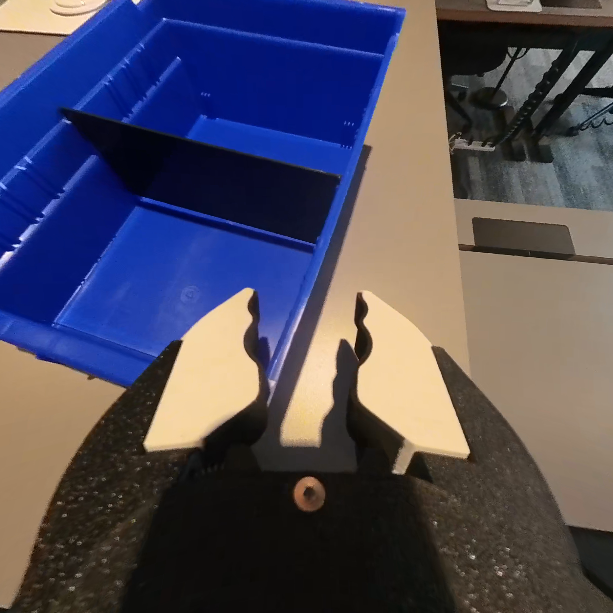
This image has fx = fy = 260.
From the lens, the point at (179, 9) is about 8.9 inches away.
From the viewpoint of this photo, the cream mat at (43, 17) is 15.3 inches away.
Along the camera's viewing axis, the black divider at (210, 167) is 7.3 inches out.
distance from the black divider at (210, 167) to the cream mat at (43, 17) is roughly 19.4 inches
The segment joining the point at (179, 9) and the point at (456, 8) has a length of 63.5 inches.
